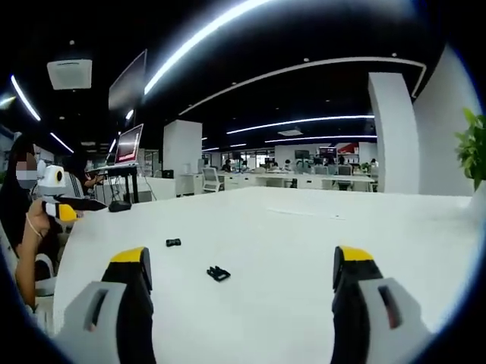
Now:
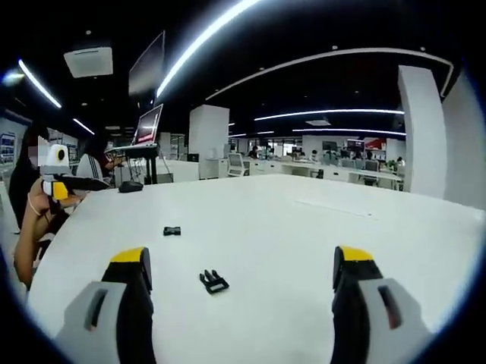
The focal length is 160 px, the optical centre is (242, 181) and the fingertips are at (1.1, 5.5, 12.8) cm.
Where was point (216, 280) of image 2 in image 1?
[220, 272]
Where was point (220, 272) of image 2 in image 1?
[221, 268]
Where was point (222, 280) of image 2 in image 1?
[224, 271]
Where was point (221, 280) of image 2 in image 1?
[224, 272]
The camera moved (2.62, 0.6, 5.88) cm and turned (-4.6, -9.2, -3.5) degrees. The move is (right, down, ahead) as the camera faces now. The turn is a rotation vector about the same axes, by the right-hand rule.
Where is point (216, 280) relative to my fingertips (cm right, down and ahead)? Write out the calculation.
Match in image 1: (220, 272)
Lens distortion: significant, but it mostly cancels in the depth
With the camera's turn undone = (220, 272) rotated by (4.6, 9.2, 3.5) degrees = (241, 254)
Shift in y = 254 - 280 = -26 px
Pixels from centre = 254 - 181 = 73 px
Depth = (focal length × move down - pixels from centre × move ahead) / shift = (160 × 0.6 - 73 × 5.88) / (-26) = (96 - 429.24) / (-26) = -333.24 / (-26) = 12.8 cm
Right of the camera ≈ -2.4 cm
Down from the camera ≈ 9.4 cm
From the fingertips = (right, down, depth) - fingertips = (-2.4, 9.4, 12.8) - (1.1, 5.5, 12.8) = (-3.5, 3.9, 0.0) cm
If I closed now, would that point be between the fingertips? no
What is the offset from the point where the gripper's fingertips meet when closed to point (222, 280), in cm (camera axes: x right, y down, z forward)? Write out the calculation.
Match in image 1: (224, 271)
Lens distortion: significant, but it mostly cancels in the depth
With the camera's turn undone = (224, 271) rotated by (4.6, 9.2, 3.5) degrees = (245, 254)
Shift in y = 254 - 280 = -26 px
Pixels from centre = 254 - 181 = 73 px
Depth = (focal length × move down - pixels from centre × move ahead) / shift = (160 × 0.6 - 73 × 5.88) / (-26) = (96 - 429.24) / (-26) = -333.24 / (-26) = 12.8 cm
Right of the camera ≈ -1.9 cm
Down from the camera ≈ 9.2 cm
From the fingertips = (right, down, depth) - fingertips = (-1.9, 9.2, 12.8) - (1.1, 5.5, 12.8) = (-3.0, 3.7, 0.0) cm
If I closed now, would that point be between the fingertips? no
